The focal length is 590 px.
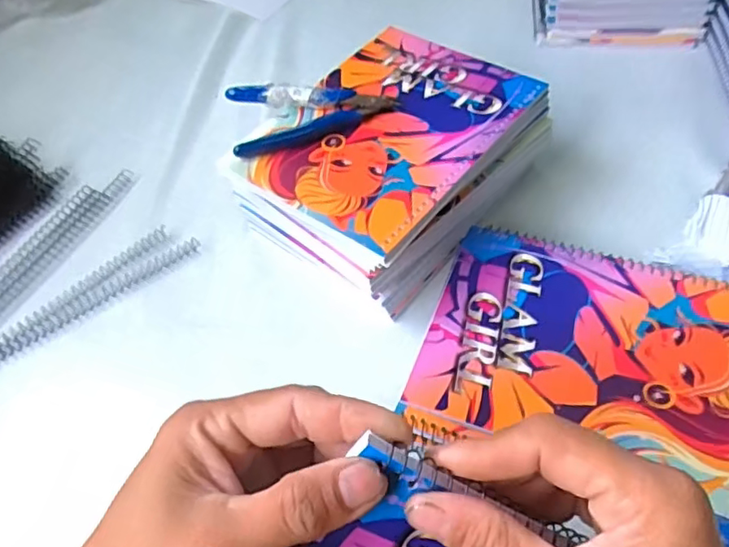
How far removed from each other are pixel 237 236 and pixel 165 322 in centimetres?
8.7

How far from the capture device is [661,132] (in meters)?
0.510

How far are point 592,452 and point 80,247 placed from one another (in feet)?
1.414

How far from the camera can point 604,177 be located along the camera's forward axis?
1.597 feet

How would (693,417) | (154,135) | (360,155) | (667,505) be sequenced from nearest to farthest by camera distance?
(667,505)
(693,417)
(360,155)
(154,135)

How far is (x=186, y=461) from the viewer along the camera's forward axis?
0.194 m

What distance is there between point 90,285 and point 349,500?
0.345 meters

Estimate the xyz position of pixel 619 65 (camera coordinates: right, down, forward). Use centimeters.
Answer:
(24.4, -19.9, 56.4)

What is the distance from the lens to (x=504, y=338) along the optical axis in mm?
366

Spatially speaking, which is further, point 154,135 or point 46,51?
point 46,51

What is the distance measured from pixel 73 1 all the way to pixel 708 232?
0.734 meters

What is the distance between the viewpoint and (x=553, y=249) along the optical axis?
403 millimetres

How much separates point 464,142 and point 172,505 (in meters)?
0.295

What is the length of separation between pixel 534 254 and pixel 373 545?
249 millimetres

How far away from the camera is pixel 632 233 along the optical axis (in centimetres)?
44.6

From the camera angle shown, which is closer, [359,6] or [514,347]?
[514,347]

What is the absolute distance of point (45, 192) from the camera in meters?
0.512

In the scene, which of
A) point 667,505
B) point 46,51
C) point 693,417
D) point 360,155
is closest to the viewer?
point 667,505

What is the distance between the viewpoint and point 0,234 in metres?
0.488

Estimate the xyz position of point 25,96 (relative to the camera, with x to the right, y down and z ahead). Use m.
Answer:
(-0.342, -0.179, 0.596)

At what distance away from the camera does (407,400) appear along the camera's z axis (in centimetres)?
34.7

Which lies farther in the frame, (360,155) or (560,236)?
(560,236)

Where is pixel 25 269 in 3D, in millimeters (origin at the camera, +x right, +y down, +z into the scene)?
(-265, -3, 463)
